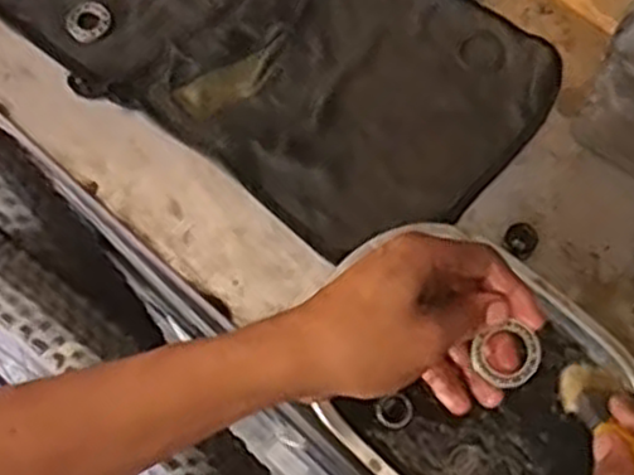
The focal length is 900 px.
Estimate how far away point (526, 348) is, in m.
0.483
